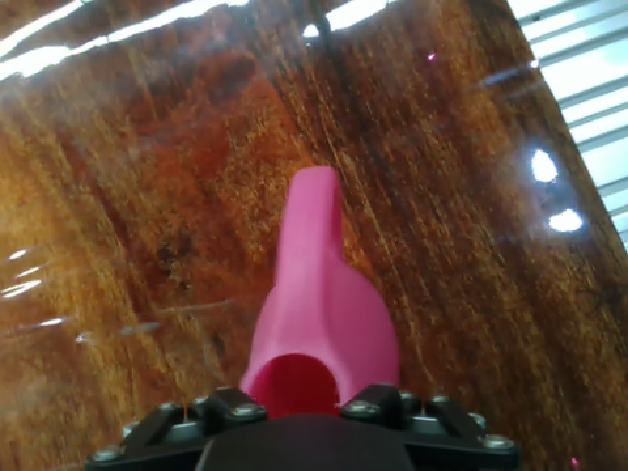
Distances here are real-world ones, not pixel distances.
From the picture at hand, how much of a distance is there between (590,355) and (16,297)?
47.5cm

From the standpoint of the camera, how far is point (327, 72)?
511 mm

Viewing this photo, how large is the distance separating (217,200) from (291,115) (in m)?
0.097

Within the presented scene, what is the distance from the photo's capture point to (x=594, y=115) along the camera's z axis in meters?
0.489

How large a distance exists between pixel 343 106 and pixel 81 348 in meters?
0.302

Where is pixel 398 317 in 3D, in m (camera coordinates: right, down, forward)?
(0.069, 0.067, 0.481)

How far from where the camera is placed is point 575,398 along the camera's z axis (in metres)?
0.462

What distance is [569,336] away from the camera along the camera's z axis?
468 mm

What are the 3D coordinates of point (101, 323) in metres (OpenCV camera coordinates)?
(-0.179, 0.074, 0.501)

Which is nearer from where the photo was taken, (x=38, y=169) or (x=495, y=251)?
(x=495, y=251)

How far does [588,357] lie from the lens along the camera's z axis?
46.5cm

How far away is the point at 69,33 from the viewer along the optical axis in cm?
53.6

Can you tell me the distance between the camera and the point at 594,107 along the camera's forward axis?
489mm

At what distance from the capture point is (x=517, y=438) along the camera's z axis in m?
0.462

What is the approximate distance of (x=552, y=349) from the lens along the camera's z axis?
46.8cm

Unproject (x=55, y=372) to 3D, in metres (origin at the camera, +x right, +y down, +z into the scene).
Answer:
(-0.217, 0.115, 0.500)

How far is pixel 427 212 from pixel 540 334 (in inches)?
5.15

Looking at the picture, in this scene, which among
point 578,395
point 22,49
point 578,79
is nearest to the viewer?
point 578,395

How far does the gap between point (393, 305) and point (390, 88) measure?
184 mm

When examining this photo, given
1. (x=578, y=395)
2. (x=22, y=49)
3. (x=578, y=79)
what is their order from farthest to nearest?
(x=22, y=49)
(x=578, y=79)
(x=578, y=395)

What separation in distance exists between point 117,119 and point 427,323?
320 millimetres

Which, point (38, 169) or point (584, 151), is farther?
point (38, 169)
